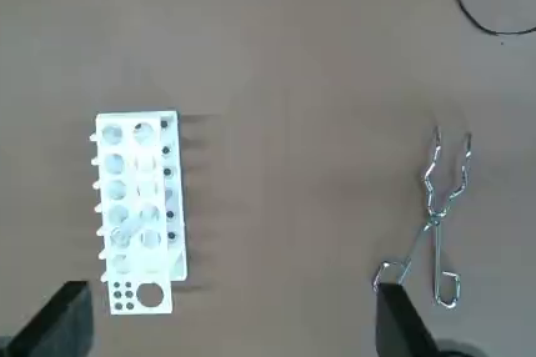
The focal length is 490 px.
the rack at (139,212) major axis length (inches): 8.9
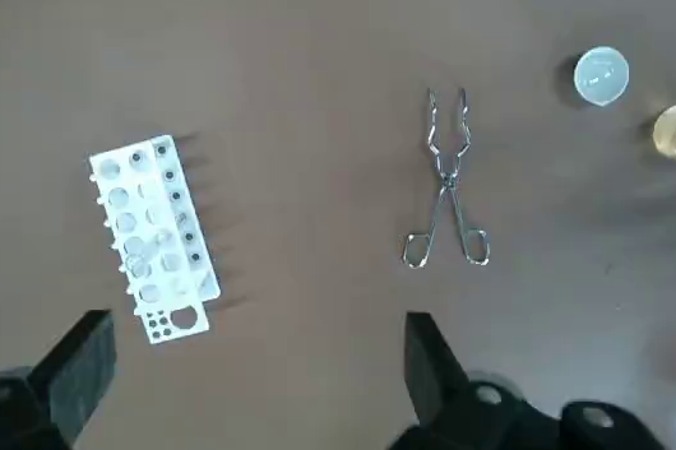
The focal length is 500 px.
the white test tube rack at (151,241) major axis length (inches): 8.8
